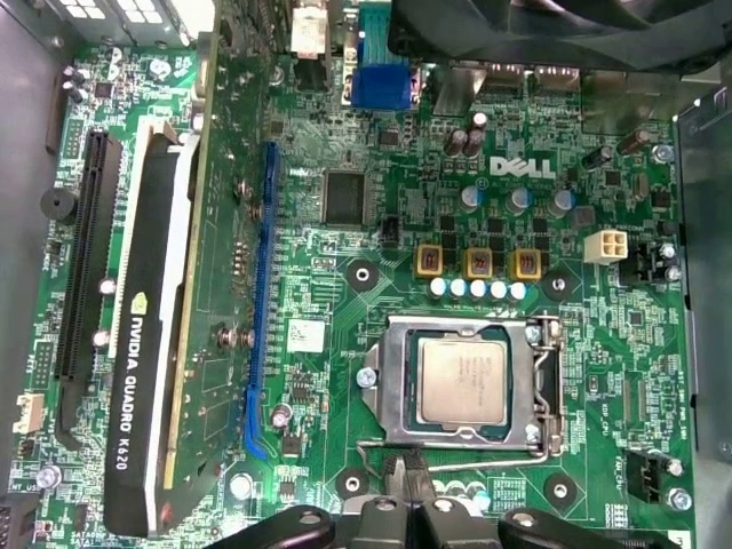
1. Tell me which of the cpu and the long graphics card is more distant from the lens.
A. the cpu
B. the long graphics card
A
2. Any idea how wide the cpu is?
A. 0.6 inches
B. 0.3 inches
C. 1.2 inches
D. 0.2 inches
C
3. Estimate the true distance between the long graphics card located at x=150, y=344 and the green motherboard located at x=344, y=287.
A. 6.0 inches
B. 3.3 inches
C. 1.8 inches
D. 1.0 inches
B
